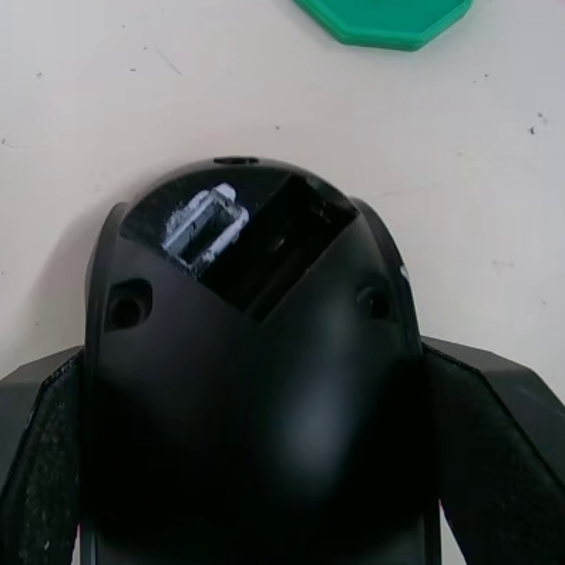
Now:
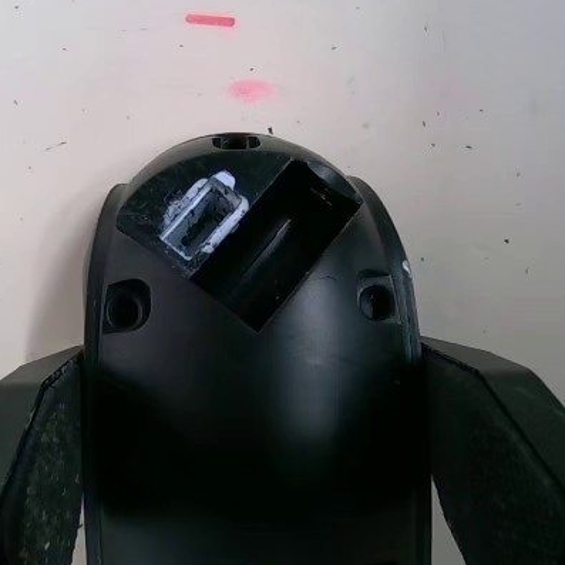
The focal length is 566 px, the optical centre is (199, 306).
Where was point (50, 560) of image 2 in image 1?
on the gripper
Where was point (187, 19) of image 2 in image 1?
out of view
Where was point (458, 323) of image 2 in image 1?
out of view
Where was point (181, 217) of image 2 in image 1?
moved
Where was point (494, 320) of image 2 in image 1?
out of view
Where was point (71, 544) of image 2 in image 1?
on the gripper
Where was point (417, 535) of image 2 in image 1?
on the gripper
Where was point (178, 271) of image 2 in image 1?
moved
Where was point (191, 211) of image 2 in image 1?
moved
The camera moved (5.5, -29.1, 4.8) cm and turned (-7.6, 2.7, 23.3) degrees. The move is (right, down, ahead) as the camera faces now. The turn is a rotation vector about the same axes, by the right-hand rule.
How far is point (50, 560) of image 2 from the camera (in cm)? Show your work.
In image 1: it moves with the camera, so can't triangulate
Depth by eye ~ 6.9 cm
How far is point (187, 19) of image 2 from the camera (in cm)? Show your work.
In image 1: out of view, so can't triangulate
Depth by eye ~ 12.9 cm
